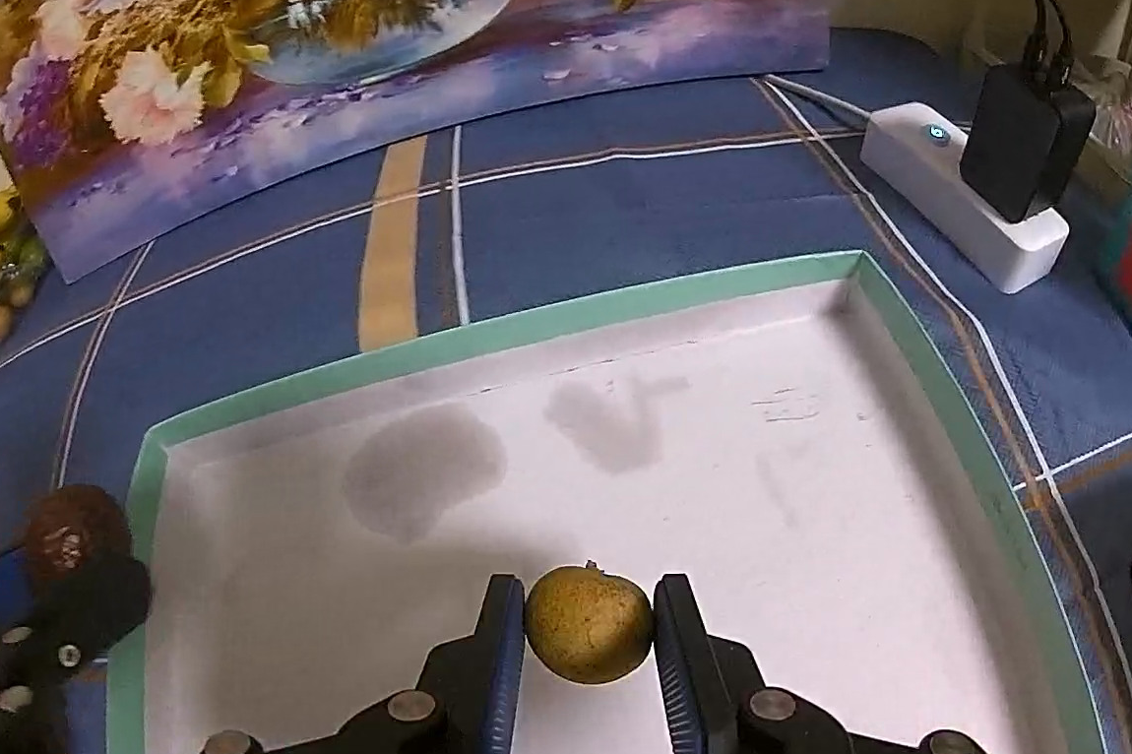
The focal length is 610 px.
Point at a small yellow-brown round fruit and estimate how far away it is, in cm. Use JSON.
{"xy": [588, 625], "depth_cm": 10.7}
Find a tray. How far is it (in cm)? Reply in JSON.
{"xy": [782, 509], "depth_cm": 18.4}
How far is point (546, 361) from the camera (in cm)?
21.7
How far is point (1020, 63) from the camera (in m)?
0.164
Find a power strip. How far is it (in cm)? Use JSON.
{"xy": [963, 205], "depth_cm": 22.5}
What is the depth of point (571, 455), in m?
0.204
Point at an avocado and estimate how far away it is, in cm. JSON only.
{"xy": [74, 528], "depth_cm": 10.7}
